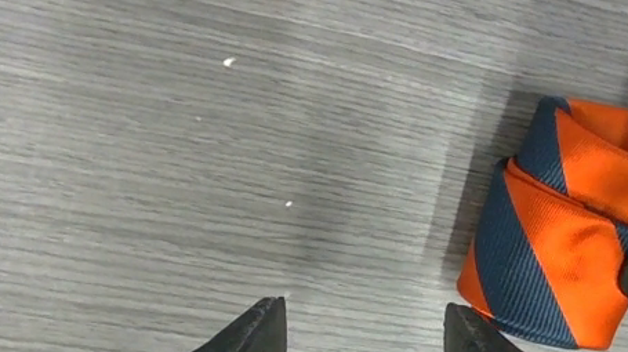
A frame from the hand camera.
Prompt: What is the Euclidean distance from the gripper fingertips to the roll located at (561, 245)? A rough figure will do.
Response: 6 cm.

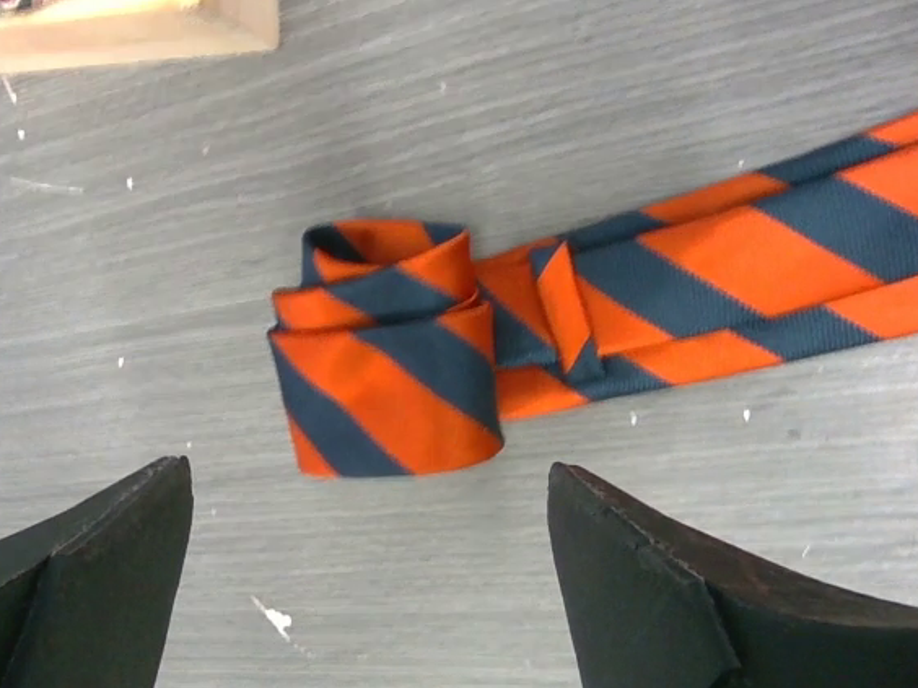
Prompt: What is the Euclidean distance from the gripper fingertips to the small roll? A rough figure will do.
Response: 7 cm.

